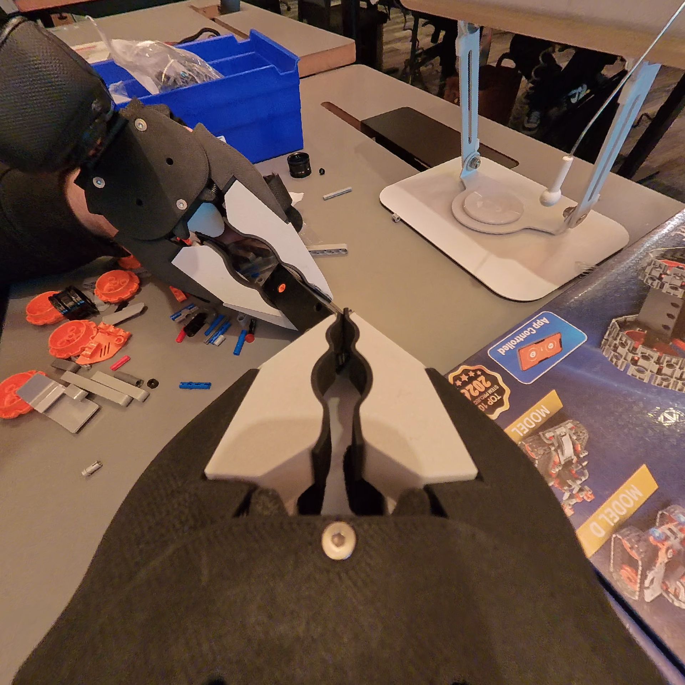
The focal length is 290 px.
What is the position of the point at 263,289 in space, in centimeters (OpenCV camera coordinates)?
(-6.1, -4.0, 22.0)

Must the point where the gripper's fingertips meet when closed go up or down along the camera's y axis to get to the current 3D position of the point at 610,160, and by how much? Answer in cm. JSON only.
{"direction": "up", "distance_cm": 12.6}

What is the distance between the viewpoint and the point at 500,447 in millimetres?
70

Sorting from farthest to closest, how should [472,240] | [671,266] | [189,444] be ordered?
[472,240]
[671,266]
[189,444]

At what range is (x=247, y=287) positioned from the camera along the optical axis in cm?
20.3

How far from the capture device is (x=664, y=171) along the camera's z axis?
1559 mm

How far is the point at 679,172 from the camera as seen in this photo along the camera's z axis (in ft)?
5.058

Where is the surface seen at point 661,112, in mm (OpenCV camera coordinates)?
(1359, -980, 1224)

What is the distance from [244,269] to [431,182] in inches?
10.14

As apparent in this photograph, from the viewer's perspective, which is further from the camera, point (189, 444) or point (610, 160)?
point (610, 160)

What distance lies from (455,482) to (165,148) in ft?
0.715

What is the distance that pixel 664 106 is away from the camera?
1209 mm

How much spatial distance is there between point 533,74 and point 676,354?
7.882ft

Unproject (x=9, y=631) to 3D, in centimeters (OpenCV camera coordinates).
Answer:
(-18.3, 15.8, 15.8)

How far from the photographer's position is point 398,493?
70 millimetres

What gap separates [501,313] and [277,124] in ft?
1.288

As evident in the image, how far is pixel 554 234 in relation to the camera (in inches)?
11.48

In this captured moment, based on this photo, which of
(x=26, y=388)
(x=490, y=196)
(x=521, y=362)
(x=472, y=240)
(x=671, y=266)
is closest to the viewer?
(x=521, y=362)

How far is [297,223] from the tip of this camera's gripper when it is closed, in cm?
11.8

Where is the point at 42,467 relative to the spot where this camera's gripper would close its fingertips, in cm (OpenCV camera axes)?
(-21.5, 10.5, 5.3)

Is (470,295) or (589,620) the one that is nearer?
(589,620)

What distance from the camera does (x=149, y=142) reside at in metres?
0.164

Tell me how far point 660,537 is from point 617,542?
1.6 centimetres

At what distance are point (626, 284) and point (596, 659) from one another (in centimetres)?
21.8

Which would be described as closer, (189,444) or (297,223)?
(189,444)

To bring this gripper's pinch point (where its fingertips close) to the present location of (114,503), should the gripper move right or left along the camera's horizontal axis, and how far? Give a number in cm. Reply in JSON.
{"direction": "left", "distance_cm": 15.1}

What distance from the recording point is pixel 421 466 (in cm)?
6.6
